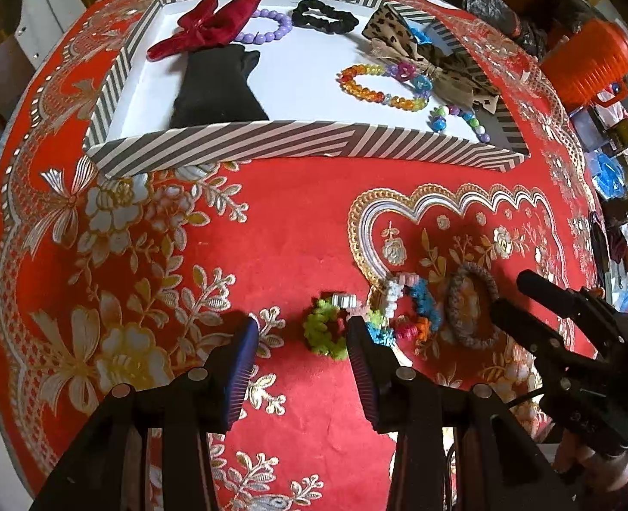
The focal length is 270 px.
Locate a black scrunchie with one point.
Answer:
(324, 16)

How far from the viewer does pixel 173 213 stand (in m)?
0.129

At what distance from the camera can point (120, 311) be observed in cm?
11.1

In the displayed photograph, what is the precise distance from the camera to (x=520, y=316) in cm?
11.4

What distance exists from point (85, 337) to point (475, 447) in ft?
0.589

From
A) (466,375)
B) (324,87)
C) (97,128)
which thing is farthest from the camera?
(324,87)

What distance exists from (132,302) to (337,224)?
121mm

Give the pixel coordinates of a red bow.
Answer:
(208, 26)

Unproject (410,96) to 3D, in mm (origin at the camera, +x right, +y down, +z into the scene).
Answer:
(85, -137, 189)

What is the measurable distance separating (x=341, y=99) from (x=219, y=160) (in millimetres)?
101

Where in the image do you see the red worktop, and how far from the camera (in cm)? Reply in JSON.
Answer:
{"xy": [285, 242], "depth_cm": 13.9}

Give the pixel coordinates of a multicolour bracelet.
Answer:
(406,311)

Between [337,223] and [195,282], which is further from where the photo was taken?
[337,223]

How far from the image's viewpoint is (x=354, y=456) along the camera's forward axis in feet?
0.397

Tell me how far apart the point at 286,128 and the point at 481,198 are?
166mm

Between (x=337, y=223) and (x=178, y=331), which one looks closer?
(x=178, y=331)

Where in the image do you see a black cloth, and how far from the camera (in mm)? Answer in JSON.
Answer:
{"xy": [216, 91], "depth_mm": 110}

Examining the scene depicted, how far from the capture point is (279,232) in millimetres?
140

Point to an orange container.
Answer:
(587, 63)

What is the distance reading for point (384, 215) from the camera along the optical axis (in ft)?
0.513

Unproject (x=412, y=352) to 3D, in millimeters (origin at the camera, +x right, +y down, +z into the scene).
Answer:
(59, 57, 142)

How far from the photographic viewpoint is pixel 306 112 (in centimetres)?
15.9

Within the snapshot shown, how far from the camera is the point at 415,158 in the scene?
168 millimetres
